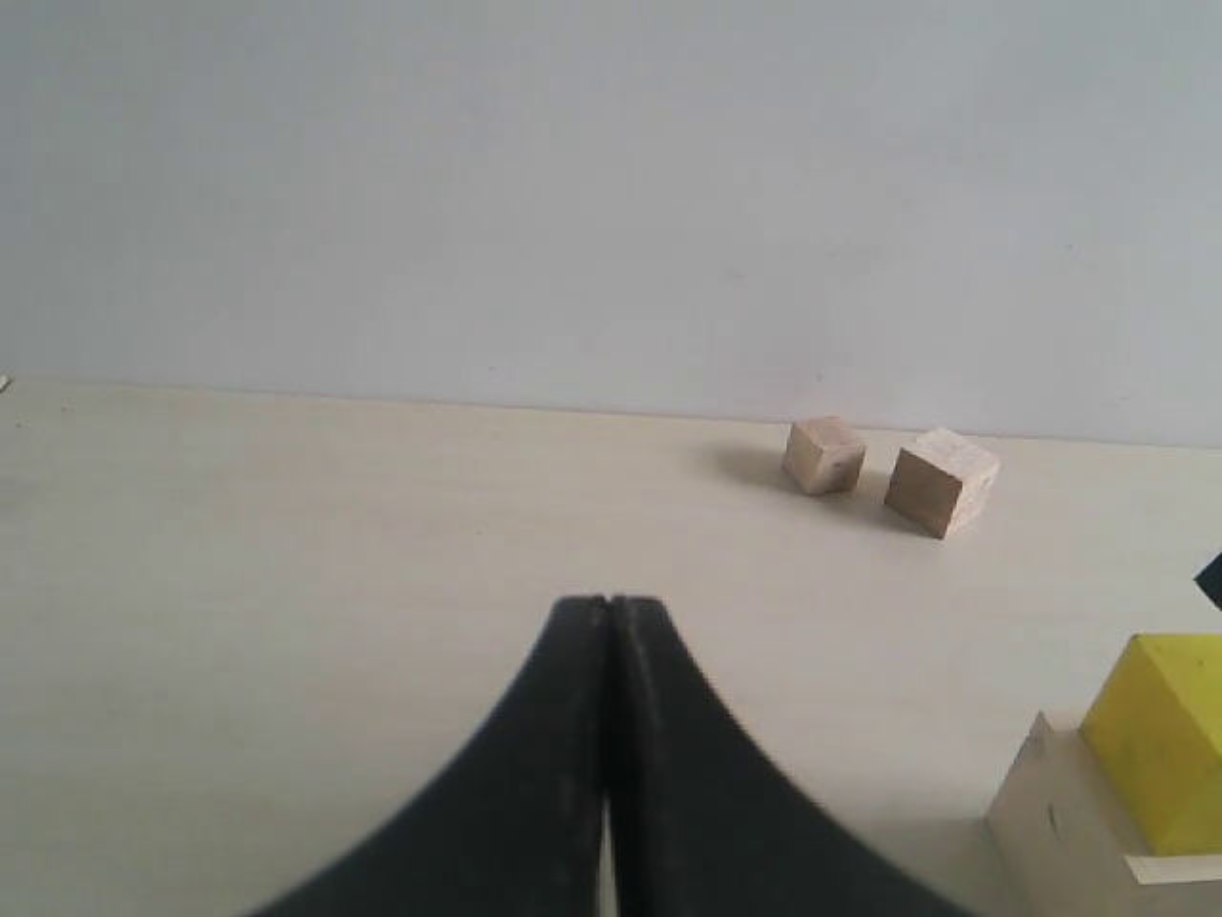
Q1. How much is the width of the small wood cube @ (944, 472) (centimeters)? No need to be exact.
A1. 7 centimeters

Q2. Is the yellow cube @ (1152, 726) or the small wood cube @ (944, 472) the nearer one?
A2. The yellow cube, it seems.

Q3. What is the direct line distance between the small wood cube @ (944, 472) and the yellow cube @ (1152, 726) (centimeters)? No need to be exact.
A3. That's roughly 28 centimeters.

